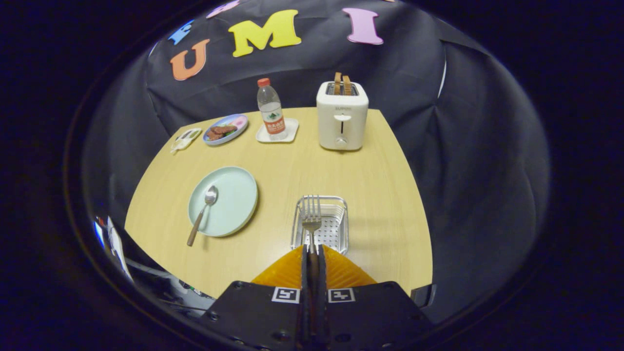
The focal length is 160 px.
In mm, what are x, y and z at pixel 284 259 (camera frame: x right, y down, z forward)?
(-25, 73, 107)

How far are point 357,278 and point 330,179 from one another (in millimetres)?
308

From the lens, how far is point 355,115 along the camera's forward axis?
319 millimetres

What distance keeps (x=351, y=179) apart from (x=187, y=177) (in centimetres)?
52.6

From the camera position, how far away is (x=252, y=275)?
0.738 feet

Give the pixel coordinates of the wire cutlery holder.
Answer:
[341, 224]

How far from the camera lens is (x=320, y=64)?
1.696 ft

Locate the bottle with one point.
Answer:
(271, 111)

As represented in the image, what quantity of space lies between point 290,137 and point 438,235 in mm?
805

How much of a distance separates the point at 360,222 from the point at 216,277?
0.34m

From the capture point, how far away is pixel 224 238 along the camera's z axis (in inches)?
10.89

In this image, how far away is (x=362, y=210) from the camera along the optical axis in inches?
12.42

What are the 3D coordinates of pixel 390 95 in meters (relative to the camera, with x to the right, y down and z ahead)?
(0.368, -0.475, 0.615)

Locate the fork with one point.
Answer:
(311, 220)

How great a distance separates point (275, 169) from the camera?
0.41 metres

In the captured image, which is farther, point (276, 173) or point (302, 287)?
point (276, 173)

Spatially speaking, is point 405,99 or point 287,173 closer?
point 287,173

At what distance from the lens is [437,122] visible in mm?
565

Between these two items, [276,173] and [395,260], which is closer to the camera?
[395,260]

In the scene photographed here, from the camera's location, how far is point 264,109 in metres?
0.37
